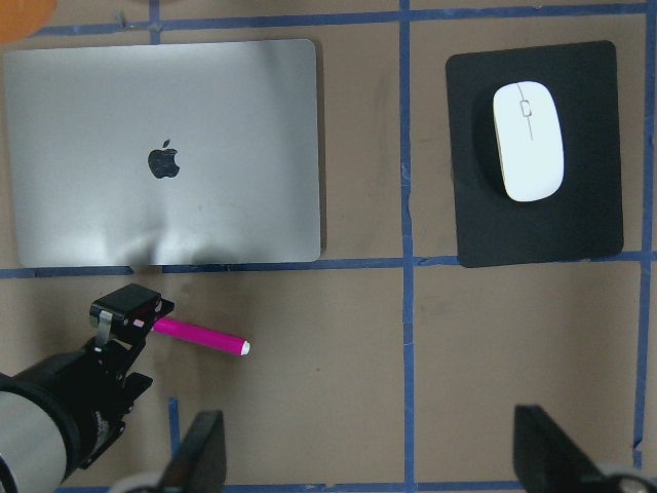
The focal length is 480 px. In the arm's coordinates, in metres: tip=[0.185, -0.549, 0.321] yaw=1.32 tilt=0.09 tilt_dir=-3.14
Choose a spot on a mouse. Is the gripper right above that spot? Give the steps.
Mouse: pixel (528, 128)
Where the gripper would land: (350, 294)
Error right in the picture ≈ 0.168 m
Error up in the picture ≈ 0.155 m
Picture right, in the arm's axes = (cos(yaw), sin(yaw)) = (cos(1.32), sin(1.32)) = (0.248, 0.969)
Picture up, in the arm's axes = (-sin(yaw), cos(yaw)) = (-0.969, 0.248)
Move = error right × picture right + error up × picture up = 0.168 × (0.248, 0.969) + 0.155 × (-0.969, 0.248) = (-0.109, 0.201) m
New position = tip + move = (0.185, -0.549) + (-0.109, 0.201) = (0.076, -0.348) m
Length of the move = √((-0.109)² + 0.201²) = 0.229 m
Lined up (within 0.02 m)? 0.229 ≥ 0.02, so no
